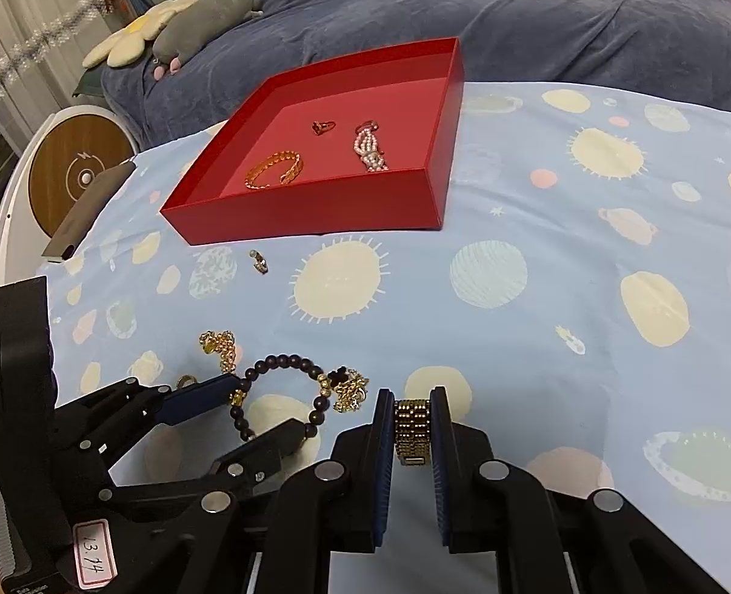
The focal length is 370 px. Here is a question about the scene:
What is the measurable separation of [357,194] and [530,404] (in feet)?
0.512

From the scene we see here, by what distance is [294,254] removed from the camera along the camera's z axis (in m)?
0.267

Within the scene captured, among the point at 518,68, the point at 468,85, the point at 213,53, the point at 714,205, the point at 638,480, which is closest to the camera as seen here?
the point at 638,480

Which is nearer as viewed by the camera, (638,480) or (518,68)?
(638,480)

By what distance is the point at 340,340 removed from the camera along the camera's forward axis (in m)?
0.215

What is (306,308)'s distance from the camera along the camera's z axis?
0.236m

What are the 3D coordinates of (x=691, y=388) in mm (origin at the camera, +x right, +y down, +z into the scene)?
(162, 47, 129)

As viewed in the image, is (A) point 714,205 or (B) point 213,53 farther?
(B) point 213,53

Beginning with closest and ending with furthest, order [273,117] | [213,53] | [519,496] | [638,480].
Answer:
[519,496]
[638,480]
[273,117]
[213,53]

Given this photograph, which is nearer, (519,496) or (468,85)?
(519,496)

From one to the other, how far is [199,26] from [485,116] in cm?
117.1

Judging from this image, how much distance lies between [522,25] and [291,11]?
2.387 ft

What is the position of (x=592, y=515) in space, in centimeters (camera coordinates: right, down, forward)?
(4.4, 4.4, 5.5)

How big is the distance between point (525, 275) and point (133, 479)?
0.971 ft

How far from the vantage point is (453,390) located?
0.583ft

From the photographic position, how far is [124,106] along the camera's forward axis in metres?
1.006

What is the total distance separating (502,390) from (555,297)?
61mm

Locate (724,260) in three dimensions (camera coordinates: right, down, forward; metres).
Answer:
(0.224, -0.025, 0.153)

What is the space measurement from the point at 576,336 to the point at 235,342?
8.23 inches

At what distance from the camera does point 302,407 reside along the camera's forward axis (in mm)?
199

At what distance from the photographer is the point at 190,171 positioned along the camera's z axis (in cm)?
31.6

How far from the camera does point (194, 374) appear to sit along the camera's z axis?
9.37 inches

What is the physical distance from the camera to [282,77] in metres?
0.398
